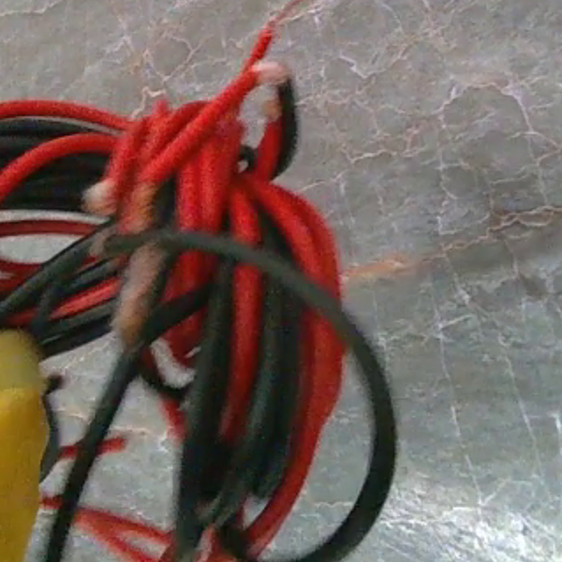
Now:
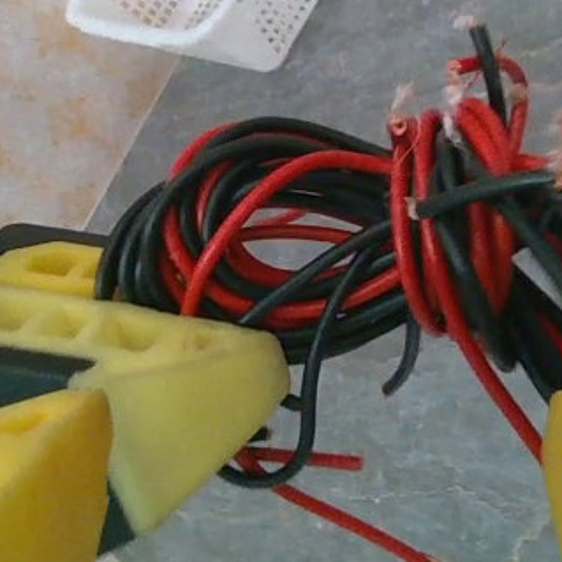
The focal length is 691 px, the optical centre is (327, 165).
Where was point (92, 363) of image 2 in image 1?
moved
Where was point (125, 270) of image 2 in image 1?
moved
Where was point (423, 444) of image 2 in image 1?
hidden
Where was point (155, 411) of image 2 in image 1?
moved
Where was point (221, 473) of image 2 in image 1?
moved
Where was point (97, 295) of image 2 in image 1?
moved
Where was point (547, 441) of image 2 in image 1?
on the gripper
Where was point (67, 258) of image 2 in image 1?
moved
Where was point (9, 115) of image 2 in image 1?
out of view
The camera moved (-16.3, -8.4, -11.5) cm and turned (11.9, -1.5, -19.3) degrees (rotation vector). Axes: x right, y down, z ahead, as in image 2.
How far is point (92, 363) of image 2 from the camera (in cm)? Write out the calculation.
Match in image 1: it moved, so can't triangulate
Depth ~ 11.9 cm
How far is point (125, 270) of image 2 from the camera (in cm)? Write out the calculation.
Match in image 1: it moved, so can't triangulate
Depth ~ 13.8 cm
